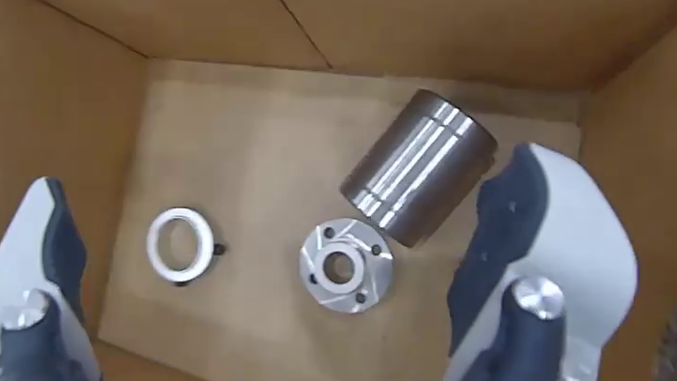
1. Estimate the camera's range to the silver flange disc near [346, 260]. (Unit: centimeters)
27.3 cm from the camera.
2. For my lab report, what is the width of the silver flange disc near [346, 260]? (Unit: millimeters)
Just about 56 mm.
